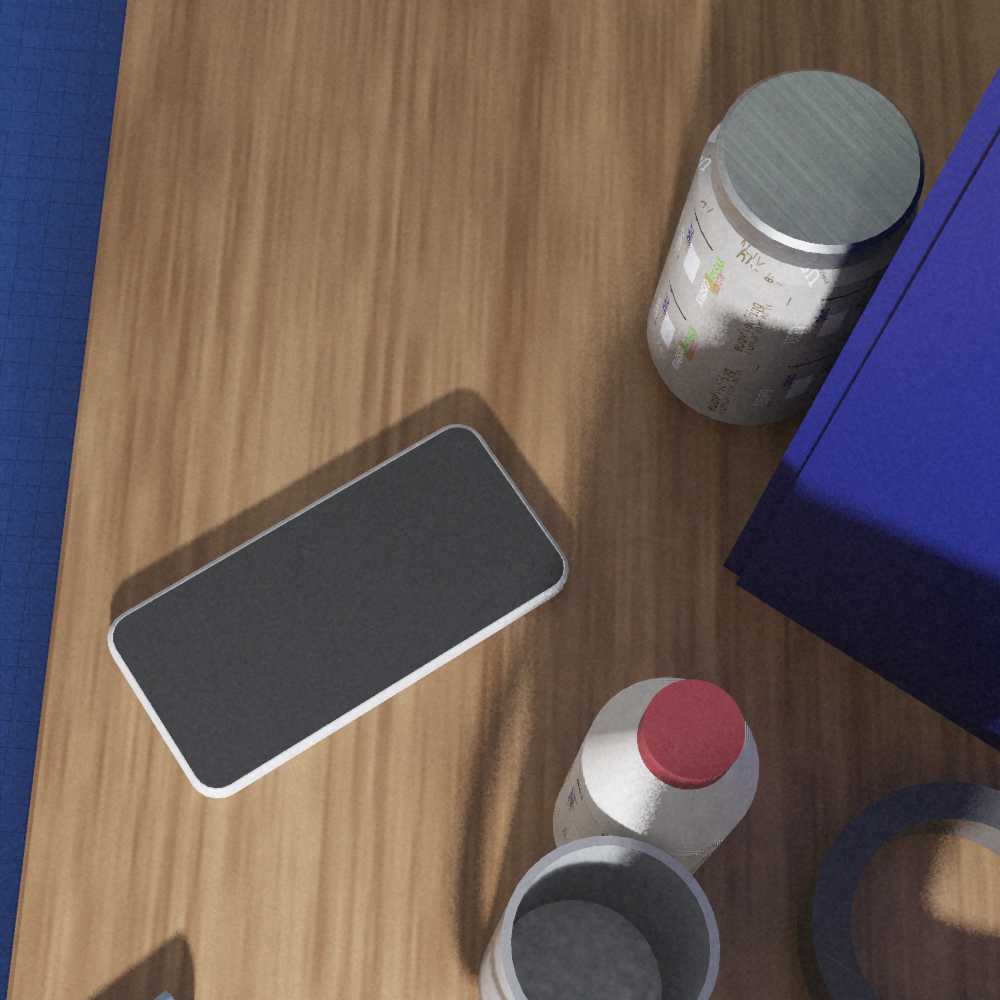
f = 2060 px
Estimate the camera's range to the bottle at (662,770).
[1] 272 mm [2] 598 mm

2

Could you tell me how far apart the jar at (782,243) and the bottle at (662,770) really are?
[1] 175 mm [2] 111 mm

1

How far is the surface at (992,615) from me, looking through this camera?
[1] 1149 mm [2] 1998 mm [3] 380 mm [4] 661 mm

4

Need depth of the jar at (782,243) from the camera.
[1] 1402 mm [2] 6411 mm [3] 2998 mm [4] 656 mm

4

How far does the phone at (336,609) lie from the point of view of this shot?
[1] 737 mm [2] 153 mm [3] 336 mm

1

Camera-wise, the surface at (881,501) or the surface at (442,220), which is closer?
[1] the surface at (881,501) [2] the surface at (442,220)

1

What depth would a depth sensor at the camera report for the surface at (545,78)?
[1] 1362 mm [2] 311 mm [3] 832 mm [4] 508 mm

3

